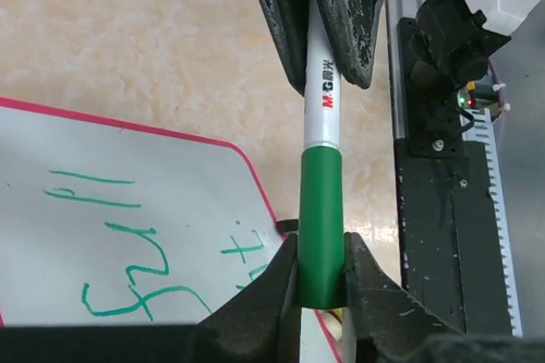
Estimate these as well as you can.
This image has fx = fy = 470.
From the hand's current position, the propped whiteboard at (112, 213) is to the left.
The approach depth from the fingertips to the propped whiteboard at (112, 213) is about 0.091 meters.
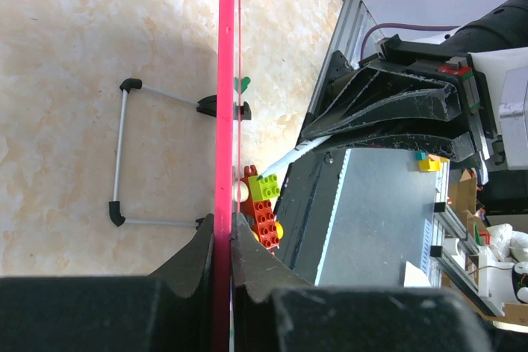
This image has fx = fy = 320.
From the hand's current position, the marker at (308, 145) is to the right.
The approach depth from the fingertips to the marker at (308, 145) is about 0.128 meters.
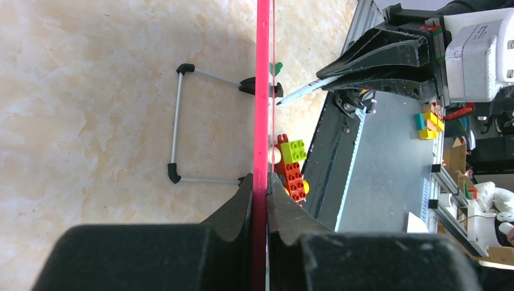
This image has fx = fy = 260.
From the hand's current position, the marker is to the right.
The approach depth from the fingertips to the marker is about 0.170 meters.
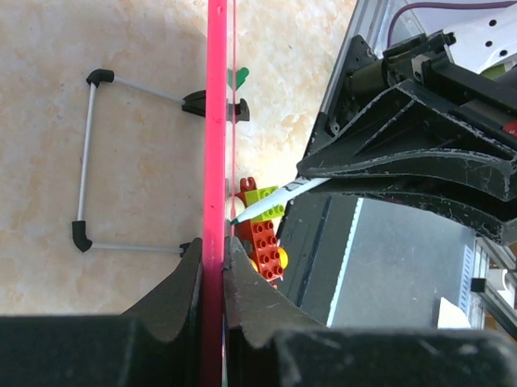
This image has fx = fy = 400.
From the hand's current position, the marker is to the right.
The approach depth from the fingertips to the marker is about 0.093 meters.
